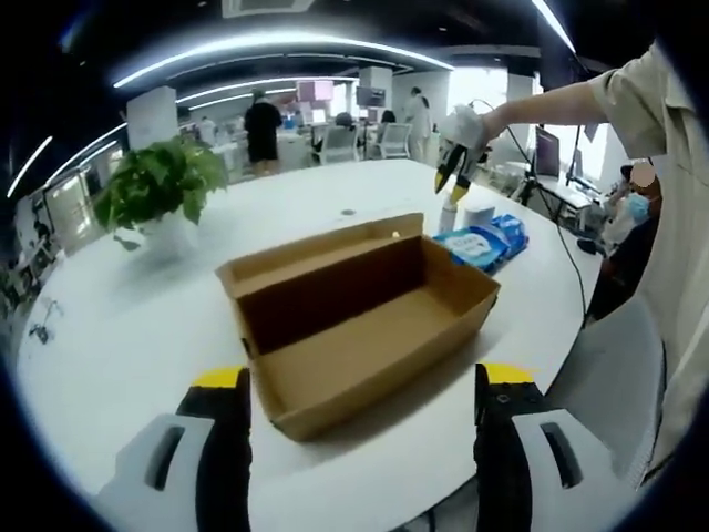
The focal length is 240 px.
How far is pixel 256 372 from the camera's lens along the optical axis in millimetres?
176

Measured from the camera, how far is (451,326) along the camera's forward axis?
0.217 metres

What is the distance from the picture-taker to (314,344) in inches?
11.60

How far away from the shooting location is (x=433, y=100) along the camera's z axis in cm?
461.6

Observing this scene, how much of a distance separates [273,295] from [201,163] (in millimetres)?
417

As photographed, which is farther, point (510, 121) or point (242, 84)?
point (242, 84)

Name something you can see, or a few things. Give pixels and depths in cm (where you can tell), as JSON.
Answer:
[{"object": "potted plant", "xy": [155, 188]}, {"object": "grey chair", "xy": [598, 366]}, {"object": "round white table", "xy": [133, 321]}, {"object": "brown cardboard shoe box", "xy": [366, 321], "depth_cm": 32.9}]

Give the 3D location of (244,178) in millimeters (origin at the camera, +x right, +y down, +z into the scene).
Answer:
(-1572, -1122, 2657)

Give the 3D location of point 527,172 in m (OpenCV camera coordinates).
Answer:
(0.794, -0.444, 0.865)

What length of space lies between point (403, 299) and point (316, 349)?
15.7cm

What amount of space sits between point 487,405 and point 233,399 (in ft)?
0.331

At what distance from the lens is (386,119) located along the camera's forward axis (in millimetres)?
2959

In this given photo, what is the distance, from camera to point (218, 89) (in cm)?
352.6

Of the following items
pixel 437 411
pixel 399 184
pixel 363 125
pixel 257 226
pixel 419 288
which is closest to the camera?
pixel 437 411

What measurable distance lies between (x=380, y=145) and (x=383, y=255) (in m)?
3.073

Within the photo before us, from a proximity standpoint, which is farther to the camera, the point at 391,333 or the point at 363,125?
the point at 363,125

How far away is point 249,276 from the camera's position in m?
0.380

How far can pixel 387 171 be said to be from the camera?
1.018m
